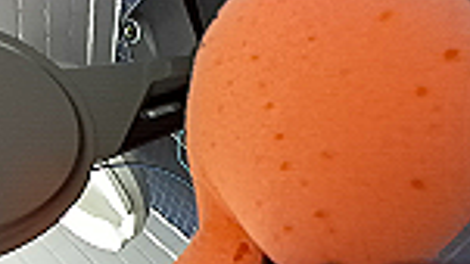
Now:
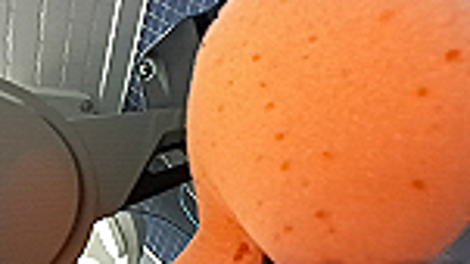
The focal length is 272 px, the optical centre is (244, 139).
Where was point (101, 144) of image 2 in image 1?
[93, 91]
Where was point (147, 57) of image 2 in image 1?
[131, 17]
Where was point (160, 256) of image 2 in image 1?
[166, 215]
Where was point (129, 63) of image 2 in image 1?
[114, 30]
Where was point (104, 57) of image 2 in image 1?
[87, 25]
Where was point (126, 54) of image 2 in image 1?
[109, 20]
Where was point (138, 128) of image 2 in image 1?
[126, 77]
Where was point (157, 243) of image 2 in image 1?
[163, 205]
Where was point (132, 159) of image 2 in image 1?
[124, 105]
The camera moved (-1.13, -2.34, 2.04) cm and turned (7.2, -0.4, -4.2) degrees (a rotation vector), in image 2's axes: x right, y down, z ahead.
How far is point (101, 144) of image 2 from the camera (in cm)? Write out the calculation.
Match in image 1: (93, 91)
Lens distortion: small
With the camera's turn undone = (93, 91) rotated by (-7.2, 0.4, 4.2) degrees = (101, 115)
Disparity in y = 115 - 144 = -29 px
Pixels from centre = 115 - 139 = -24 px
Depth = (focal length * move down - pixels from centre * move ahead) / disparity = (272 * (-2.34) - (-24) * 2.04) / (-29) = (-636.48 - (-48.96)) / (-29) = -587.52 / (-29) = 20.3 cm
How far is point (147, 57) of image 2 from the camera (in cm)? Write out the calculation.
Match in image 1: (131, 17)
Lens distortion: small
With the camera's turn undone = (131, 17) rotated by (-7.2, 0.4, 4.2) degrees = (146, 49)
Disparity in y = 49 - 57 = -8 px, too small to triangulate
Depth ≈ 68.5 cm
